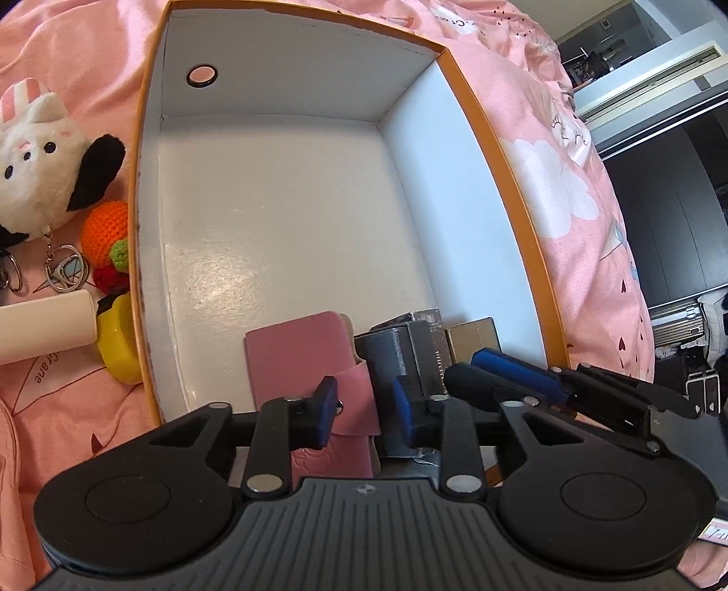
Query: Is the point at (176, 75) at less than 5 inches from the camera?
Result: Nope
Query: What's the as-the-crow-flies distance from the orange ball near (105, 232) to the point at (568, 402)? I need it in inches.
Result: 10.5
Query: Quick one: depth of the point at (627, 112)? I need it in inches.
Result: 48.2
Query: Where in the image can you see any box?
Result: (500, 181)
